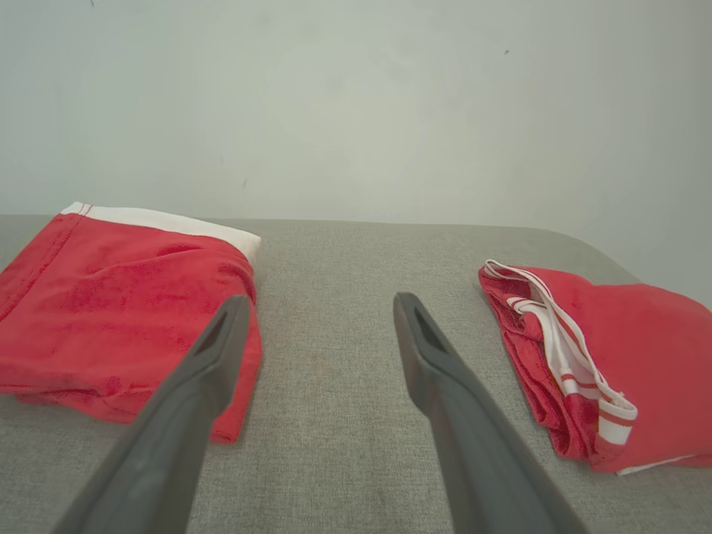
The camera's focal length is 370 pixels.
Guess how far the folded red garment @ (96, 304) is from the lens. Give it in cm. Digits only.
20.0
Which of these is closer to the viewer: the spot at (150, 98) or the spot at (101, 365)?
spot at (101, 365)
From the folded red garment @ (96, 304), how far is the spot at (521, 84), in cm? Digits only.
61.6
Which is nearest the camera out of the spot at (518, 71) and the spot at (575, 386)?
spot at (575, 386)
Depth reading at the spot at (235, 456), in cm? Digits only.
17.9
